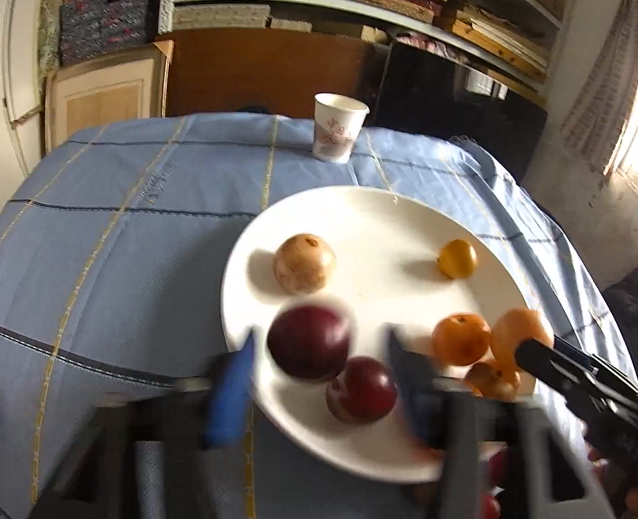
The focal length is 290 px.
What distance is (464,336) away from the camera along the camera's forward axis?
0.17m

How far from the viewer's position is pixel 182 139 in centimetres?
36.8

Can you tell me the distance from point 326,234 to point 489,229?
0.26m

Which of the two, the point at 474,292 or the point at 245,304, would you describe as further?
the point at 474,292

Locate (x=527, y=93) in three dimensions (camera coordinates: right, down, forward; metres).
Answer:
(1.108, -0.885, 1.017)

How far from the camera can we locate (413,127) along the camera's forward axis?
109.2 centimetres

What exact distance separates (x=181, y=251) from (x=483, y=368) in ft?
0.83

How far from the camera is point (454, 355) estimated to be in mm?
168

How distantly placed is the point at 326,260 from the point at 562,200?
162.1 cm

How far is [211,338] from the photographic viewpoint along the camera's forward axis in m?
0.18

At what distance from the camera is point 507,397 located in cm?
14.2

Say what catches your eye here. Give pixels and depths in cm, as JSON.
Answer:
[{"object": "white plate", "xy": [371, 215], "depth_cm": 28.0}, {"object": "dark plum", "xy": [310, 343], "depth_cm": 10.2}]

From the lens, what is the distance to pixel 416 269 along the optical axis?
0.26m

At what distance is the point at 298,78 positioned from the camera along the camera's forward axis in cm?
97.6

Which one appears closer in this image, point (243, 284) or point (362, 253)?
point (243, 284)

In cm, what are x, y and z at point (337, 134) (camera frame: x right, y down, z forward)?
(2.4, -16.4, 34.9)

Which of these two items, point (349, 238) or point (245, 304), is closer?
point (245, 304)

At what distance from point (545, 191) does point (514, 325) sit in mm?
1616
